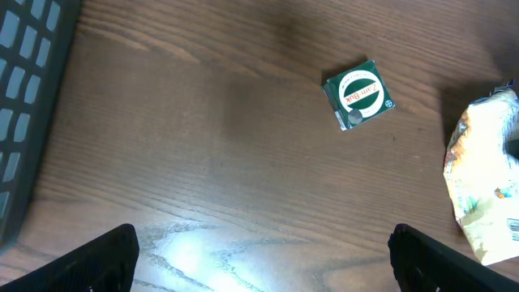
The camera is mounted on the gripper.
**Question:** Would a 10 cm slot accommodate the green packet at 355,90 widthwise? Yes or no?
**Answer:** Yes.

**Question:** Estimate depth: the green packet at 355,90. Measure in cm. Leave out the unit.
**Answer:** 30.6

